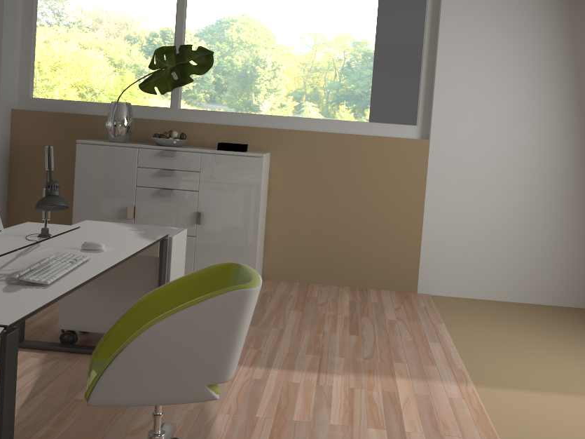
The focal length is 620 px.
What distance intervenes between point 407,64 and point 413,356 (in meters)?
2.52

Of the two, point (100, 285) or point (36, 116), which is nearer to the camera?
point (100, 285)

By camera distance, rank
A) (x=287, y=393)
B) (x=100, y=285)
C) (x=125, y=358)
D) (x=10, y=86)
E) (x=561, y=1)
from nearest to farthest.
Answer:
1. (x=125, y=358)
2. (x=287, y=393)
3. (x=100, y=285)
4. (x=561, y=1)
5. (x=10, y=86)

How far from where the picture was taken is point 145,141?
5.31 metres

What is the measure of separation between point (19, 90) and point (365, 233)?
3.28 metres

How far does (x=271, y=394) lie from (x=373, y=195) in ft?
7.95

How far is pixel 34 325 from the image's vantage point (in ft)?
12.9

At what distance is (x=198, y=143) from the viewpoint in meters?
5.27

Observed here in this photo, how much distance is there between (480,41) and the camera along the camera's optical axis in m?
4.93

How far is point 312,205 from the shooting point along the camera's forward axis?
526 cm

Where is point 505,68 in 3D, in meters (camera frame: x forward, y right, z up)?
(4.94, 1.76, 1.24)

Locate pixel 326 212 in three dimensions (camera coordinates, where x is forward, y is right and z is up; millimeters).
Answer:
(5257, 293, 65)

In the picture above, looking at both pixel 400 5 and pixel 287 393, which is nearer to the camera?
pixel 287 393

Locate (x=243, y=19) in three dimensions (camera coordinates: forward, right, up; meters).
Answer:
(5.19, -0.42, 1.72)

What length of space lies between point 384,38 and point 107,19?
242cm

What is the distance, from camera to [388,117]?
5.20 metres

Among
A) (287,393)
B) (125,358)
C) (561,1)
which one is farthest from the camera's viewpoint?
(561,1)

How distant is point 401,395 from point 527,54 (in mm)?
3118

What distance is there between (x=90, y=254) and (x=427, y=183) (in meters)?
3.11

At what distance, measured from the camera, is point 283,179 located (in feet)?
17.2

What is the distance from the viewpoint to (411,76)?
513cm

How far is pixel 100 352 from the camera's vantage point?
230cm

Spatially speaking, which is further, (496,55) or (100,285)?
(496,55)
